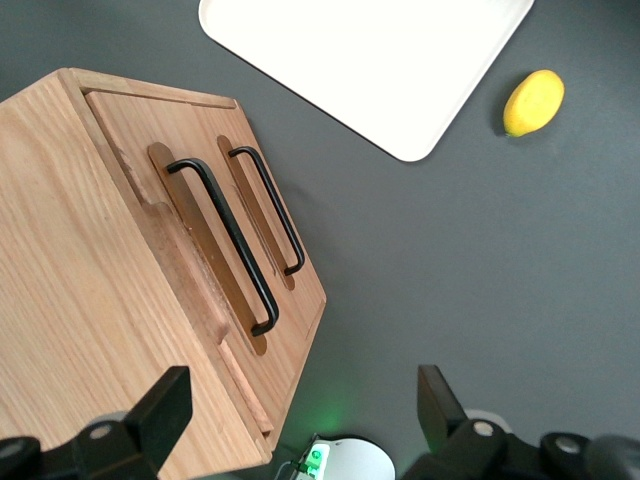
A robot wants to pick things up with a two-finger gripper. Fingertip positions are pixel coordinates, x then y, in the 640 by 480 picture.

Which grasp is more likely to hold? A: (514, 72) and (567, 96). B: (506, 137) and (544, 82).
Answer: A

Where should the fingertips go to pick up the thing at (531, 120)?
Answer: [[501, 93], [554, 118]]

